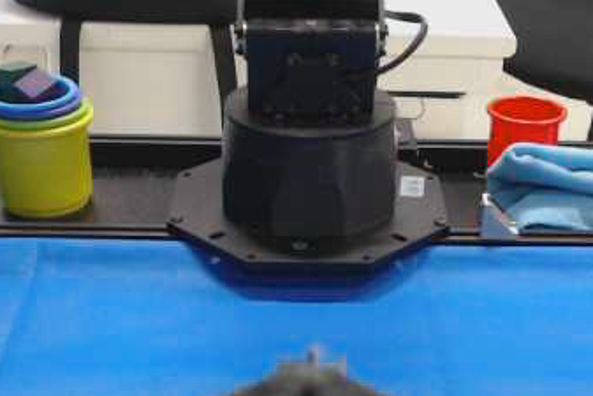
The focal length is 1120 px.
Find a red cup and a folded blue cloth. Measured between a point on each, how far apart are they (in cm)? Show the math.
Red cup: pixel (525, 122), depth ≈ 83.8 cm
Folded blue cloth: pixel (592, 187), depth ≈ 78.4 cm
Difference across the image ≈ 6.7 cm
Depth difference = 83.8 − 78.4 = 5.4 cm
Distance = √(difference across the image² + depth difference²) = √(6.7² + 5.4²) = 8.6 cm
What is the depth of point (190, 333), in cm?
66.1
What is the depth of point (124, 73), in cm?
136.8
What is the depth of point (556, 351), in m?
0.650
